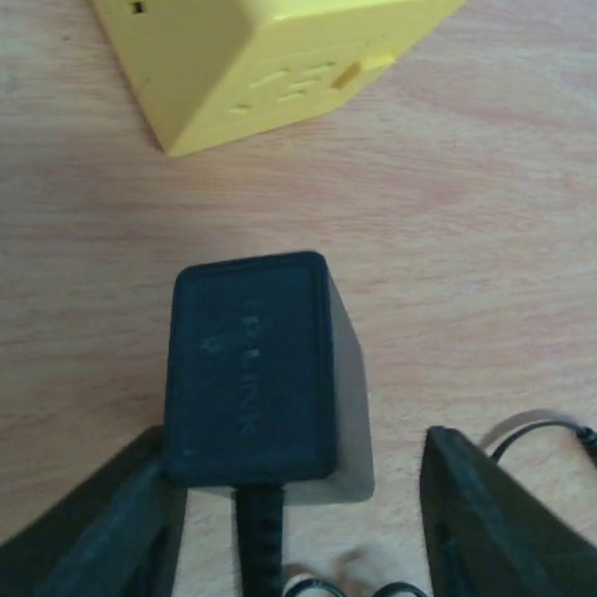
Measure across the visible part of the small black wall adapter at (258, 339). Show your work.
Actual size ≈ 3.2 cm
Opposite edges: (252, 259), (269, 484)
Apparent size = √((269 - 252)² + (484 - 259)²) = 226 px
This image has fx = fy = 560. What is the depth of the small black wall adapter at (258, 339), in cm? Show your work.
Distance from the camera = focal length × actual size / apparent size = 560 × 3.2 / 226 = 7.9 cm
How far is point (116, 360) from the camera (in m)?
0.120
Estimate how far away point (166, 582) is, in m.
0.088
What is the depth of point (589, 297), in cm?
20.9
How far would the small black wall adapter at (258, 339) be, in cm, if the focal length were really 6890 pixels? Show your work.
Distance from the camera = focal length × actual size / apparent size = 6890 × 3.2 / 226 = 97.6 cm
